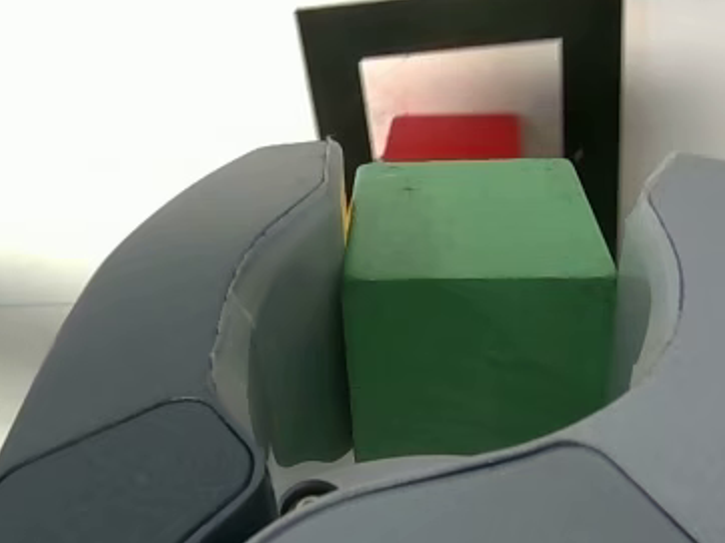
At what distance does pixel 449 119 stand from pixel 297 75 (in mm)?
51

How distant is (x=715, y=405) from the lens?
0.216ft

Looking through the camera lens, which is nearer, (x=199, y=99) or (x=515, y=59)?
(x=515, y=59)

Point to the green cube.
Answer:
(475, 313)

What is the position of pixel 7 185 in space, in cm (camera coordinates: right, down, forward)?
(-13.5, -3.3, 29.0)

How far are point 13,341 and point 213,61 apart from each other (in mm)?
168

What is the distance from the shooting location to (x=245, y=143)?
0.874 ft

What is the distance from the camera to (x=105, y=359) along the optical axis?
0.265 feet

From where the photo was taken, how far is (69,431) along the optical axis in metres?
0.07

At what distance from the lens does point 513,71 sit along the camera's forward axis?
0.787 feet

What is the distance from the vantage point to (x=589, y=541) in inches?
2.24

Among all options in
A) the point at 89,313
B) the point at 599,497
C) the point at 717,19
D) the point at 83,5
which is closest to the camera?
the point at 599,497

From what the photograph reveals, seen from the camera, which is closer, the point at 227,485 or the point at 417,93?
the point at 227,485

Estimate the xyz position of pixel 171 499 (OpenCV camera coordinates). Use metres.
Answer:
(-0.016, 0.019, 0.068)

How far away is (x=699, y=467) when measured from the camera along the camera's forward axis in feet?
0.20

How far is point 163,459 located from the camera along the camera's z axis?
0.232 feet

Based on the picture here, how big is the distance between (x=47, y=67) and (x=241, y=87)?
6.8 centimetres

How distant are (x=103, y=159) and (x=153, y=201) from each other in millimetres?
23
